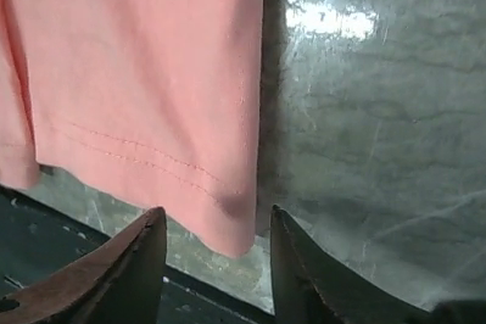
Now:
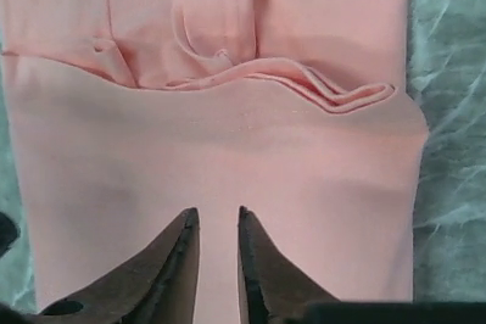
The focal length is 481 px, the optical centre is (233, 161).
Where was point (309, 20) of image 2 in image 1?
out of view
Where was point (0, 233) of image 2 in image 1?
moved
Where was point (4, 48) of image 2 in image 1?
out of view
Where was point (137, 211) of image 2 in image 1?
out of view
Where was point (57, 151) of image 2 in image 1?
out of view
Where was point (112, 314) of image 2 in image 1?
on the gripper
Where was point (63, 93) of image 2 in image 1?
out of view
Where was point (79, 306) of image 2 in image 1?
on the gripper
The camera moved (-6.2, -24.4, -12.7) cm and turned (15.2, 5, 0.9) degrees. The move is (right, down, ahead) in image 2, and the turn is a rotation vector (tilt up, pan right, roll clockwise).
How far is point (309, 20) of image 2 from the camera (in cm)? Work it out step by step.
In image 1: out of view, so can't triangulate
Depth: about 20.9 cm
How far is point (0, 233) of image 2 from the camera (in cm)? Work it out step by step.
In image 1: it moved, so can't triangulate
Depth: about 19.9 cm
